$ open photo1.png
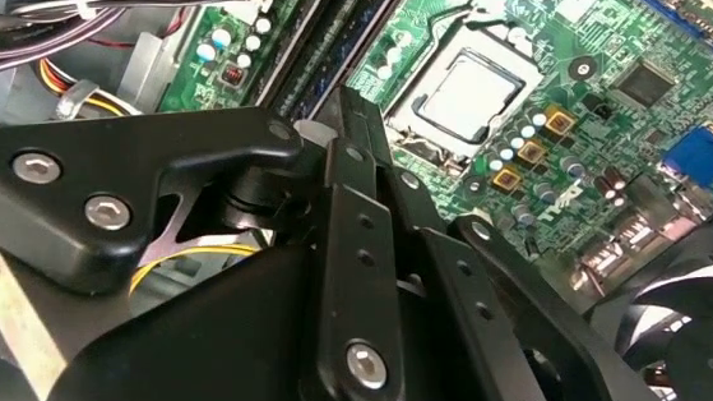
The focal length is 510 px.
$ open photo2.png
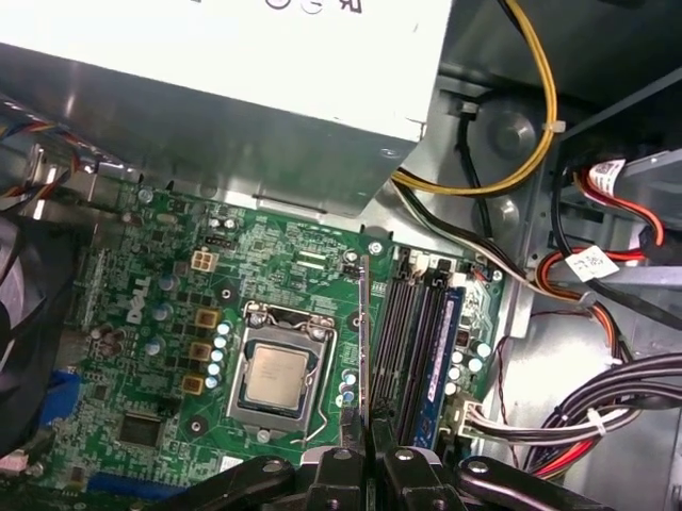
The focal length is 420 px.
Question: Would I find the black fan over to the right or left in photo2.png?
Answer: Left.

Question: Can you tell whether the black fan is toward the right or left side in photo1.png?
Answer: Right.

